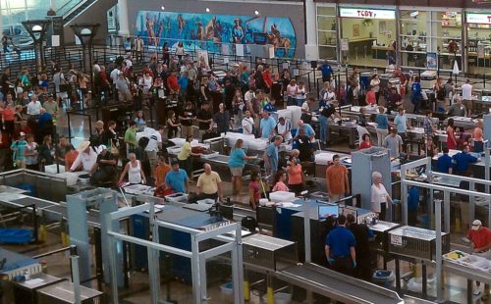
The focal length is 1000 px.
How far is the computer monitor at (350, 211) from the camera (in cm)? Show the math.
Endpoints: (339, 209), (357, 215)
Physical span ≈ 31.3 cm
Span in the image = sqrt((357 - 339)^2 + (215 - 209)^2) = 19 px
Depth = focal length * physical span / span in the image = 1000 * 31.3 / 19 = 1647.4 cm
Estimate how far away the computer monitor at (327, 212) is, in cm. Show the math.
Endpoints: (318, 211), (338, 211)
Physical span ≈ 35.1 cm
Span in the image = 338 - 318 = 20 px
Depth = focal length * physical span / span in the image = 1000 * 35.1 / 20 = 1755.0 cm
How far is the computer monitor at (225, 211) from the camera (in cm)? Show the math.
Endpoints: (226, 204), (226, 219)
Physical span ≈ 25.6 cm
Span in the image = 219 - 204 = 15 px
Depth = focal length * physical span / span in the image = 1000 * 25.6 / 15 = 1706.7 cm
